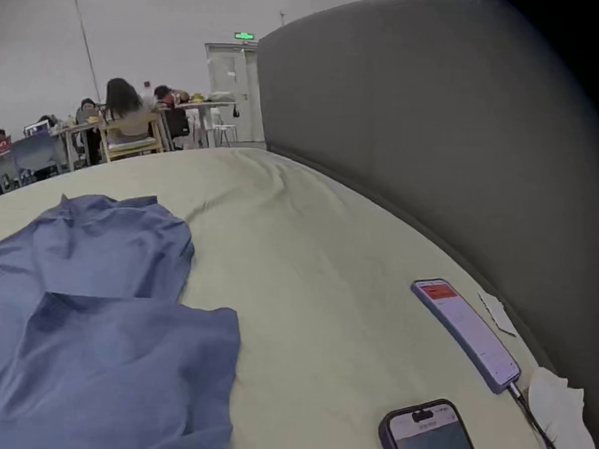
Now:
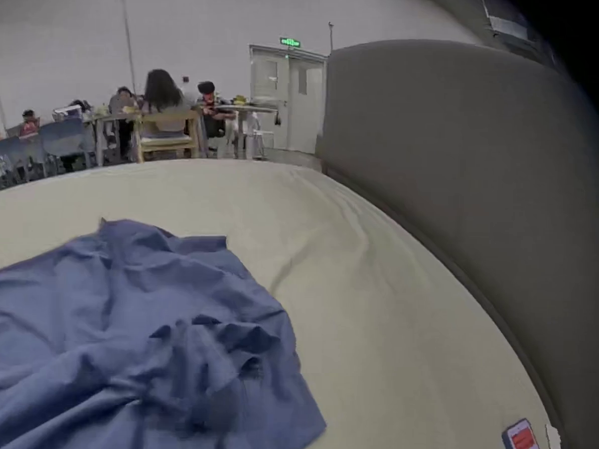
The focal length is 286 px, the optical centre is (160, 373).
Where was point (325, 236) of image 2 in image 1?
[245, 187]
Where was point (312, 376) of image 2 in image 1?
[208, 257]
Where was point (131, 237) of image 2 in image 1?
[85, 205]
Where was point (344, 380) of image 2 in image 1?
[235, 257]
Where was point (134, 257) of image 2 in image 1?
[87, 217]
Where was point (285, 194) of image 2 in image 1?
[220, 167]
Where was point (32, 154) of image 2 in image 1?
[7, 172]
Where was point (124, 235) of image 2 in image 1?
[80, 204]
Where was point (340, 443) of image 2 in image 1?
[227, 286]
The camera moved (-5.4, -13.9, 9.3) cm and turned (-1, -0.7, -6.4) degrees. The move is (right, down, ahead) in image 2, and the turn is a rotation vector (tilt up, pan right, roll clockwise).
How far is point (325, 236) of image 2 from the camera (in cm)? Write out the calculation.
In image 1: (245, 187)
Lens distortion: too large to triangulate
Estimated depth ≈ 39.3 cm
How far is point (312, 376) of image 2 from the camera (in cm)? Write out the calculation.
In image 1: (208, 257)
Lens distortion: too large to triangulate
Estimated depth ≈ 22.7 cm
